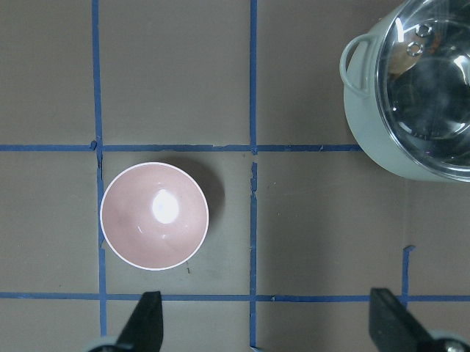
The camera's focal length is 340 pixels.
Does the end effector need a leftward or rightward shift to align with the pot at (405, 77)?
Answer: Right
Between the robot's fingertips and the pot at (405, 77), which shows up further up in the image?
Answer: The pot at (405, 77)
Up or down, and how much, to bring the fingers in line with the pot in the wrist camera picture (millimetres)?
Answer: Up 159 mm
